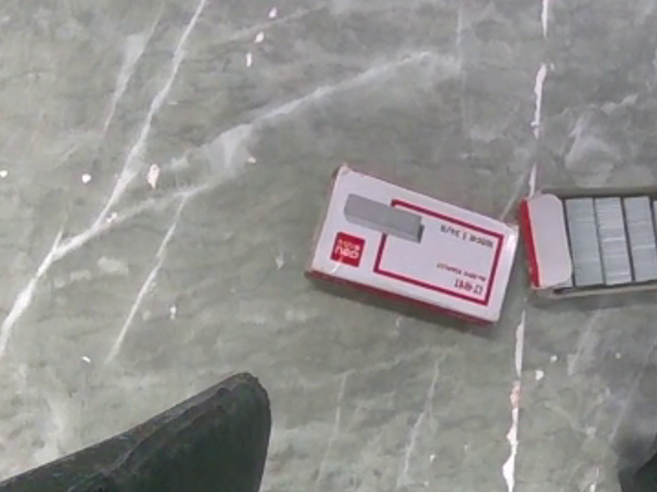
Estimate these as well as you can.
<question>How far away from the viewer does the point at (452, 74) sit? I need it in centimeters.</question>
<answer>30.5</answer>
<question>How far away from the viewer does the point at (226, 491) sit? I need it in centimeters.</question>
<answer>12.9</answer>
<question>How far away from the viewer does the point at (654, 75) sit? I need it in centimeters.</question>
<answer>32.1</answer>
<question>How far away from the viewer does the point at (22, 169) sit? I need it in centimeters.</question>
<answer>27.3</answer>
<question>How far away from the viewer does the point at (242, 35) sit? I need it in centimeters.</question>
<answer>29.2</answer>
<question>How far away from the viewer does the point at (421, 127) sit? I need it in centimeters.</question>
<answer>29.9</answer>
